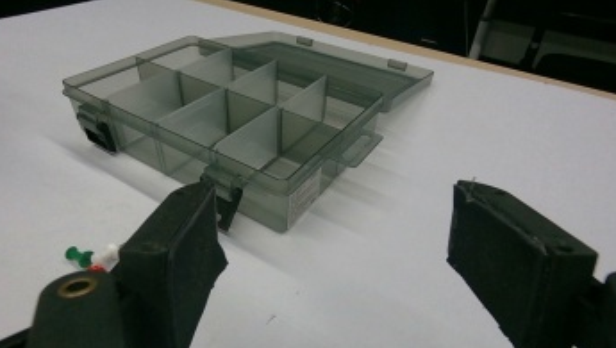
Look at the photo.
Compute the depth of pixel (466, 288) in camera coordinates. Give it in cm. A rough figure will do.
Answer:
In this image, the depth of pixel (466, 288) is roughly 20 centimeters.
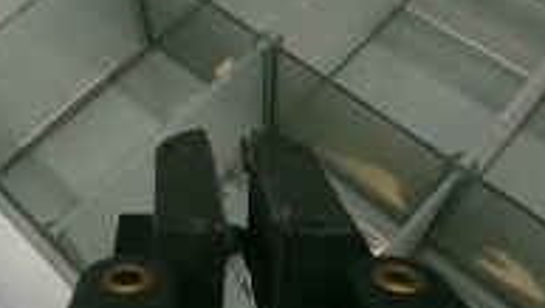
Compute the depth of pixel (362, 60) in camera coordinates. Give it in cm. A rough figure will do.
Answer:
In this image, the depth of pixel (362, 60) is roughly 19 centimeters.
